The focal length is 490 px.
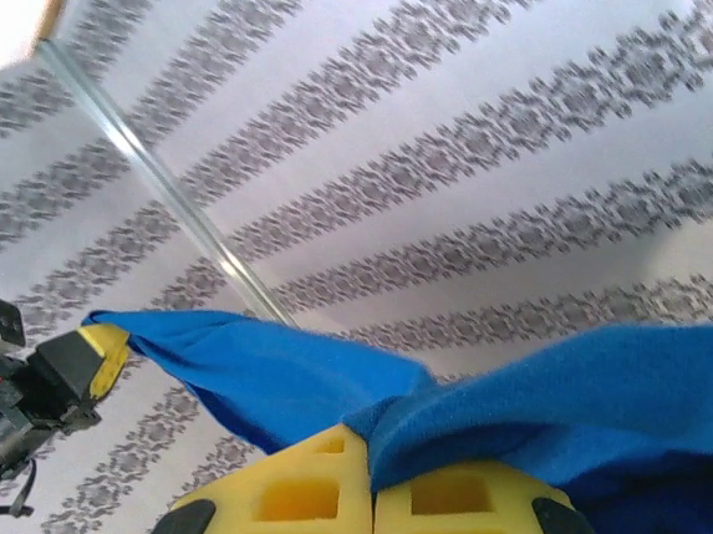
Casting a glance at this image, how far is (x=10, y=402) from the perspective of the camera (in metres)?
0.371

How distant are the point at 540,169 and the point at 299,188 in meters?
0.366

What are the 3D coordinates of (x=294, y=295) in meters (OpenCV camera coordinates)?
(-0.121, 0.056, 0.958)

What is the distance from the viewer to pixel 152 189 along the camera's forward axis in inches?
35.04

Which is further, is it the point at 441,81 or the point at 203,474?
the point at 203,474

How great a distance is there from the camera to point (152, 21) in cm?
68.9

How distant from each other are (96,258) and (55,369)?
45.5cm

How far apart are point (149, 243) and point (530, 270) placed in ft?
2.107

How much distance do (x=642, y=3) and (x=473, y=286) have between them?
0.400 meters

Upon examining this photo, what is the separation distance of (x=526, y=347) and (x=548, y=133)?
0.344m

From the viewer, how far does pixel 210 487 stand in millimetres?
68

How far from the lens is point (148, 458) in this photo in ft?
2.671

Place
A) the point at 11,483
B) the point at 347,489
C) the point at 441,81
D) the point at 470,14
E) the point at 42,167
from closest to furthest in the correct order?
the point at 347,489 < the point at 470,14 < the point at 441,81 < the point at 11,483 < the point at 42,167

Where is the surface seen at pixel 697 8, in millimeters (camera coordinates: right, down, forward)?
(272, -206, 379)

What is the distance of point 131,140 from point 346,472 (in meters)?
0.921

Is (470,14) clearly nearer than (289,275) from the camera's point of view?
Yes

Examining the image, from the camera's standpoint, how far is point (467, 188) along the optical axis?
1.974 feet

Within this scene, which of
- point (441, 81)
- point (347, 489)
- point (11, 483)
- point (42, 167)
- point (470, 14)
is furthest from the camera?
point (42, 167)

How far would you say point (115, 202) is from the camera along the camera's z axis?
84.5cm

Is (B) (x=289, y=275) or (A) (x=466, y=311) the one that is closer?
(A) (x=466, y=311)

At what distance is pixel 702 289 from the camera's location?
525 mm

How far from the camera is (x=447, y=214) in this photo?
2.110 ft

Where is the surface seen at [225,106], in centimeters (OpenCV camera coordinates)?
(-19.3, -23.7, 72.3)
